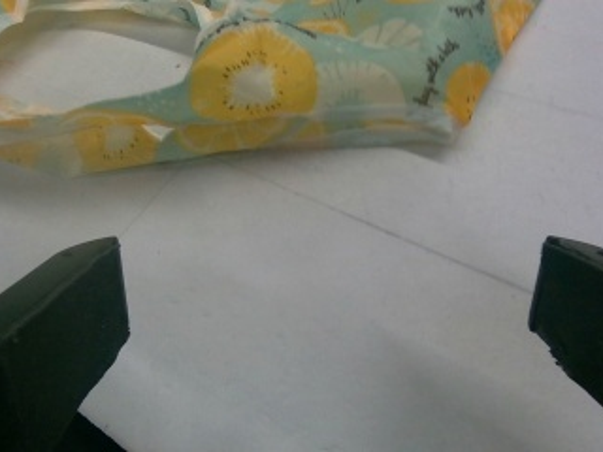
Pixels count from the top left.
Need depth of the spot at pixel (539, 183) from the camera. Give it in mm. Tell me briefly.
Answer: 168 millimetres.
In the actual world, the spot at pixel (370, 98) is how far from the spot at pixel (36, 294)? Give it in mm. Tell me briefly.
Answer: That's roughly 134 millimetres.
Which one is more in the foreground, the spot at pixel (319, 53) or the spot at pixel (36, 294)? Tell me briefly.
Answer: The spot at pixel (36, 294).
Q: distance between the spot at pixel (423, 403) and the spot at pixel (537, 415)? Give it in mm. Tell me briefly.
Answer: 34 millimetres or so.
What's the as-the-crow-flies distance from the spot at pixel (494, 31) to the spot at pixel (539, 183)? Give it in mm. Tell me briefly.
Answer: Approximately 78 millimetres.
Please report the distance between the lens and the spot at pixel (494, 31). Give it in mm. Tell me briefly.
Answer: Around 192 millimetres.
